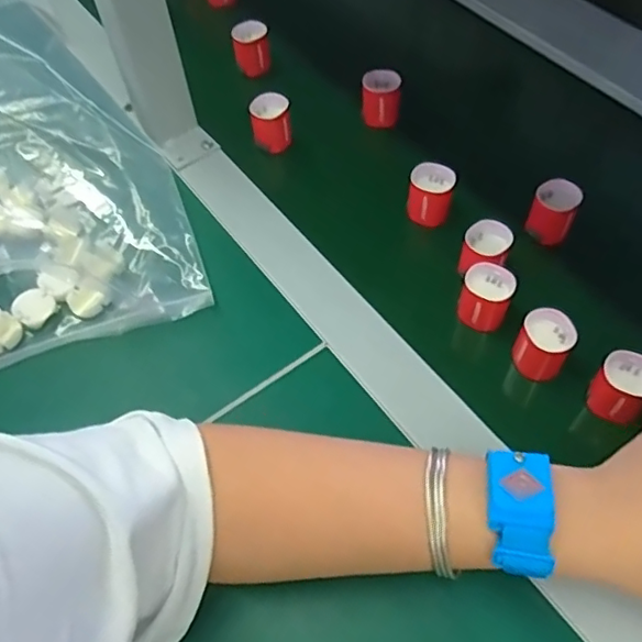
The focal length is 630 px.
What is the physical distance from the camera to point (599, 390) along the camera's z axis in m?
0.36

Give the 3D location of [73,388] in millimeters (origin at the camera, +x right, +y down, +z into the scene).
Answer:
(-151, 41, 383)

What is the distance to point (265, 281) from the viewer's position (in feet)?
1.38

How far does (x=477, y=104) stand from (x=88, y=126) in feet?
2.79

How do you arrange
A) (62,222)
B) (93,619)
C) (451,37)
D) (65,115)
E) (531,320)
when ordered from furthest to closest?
(451,37) > (65,115) > (62,222) > (531,320) > (93,619)

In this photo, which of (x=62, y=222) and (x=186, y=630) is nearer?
(x=186, y=630)

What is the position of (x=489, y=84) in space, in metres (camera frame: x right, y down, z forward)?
(0.314, -0.440, 1.162)

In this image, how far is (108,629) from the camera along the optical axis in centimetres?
22.1

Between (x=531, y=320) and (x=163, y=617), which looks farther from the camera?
(x=531, y=320)

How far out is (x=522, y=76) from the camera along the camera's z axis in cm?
113.3

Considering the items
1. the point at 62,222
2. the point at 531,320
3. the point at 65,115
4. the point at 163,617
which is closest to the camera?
the point at 163,617

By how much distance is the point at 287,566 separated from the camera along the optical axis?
295 mm

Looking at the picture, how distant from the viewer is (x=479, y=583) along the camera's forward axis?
0.989 ft

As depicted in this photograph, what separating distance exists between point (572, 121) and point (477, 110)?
0.17 meters

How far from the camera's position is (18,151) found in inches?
19.95

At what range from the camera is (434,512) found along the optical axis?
0.27 meters

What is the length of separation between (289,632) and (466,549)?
0.09m

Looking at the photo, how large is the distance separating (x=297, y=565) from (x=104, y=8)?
36.5cm

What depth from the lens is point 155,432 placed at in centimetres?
28.7

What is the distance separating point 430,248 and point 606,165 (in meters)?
0.80

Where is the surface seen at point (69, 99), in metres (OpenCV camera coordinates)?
(-0.216, -0.190, 0.541)

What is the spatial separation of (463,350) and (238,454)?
8.03 inches

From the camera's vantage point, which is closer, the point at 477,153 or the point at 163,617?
the point at 163,617
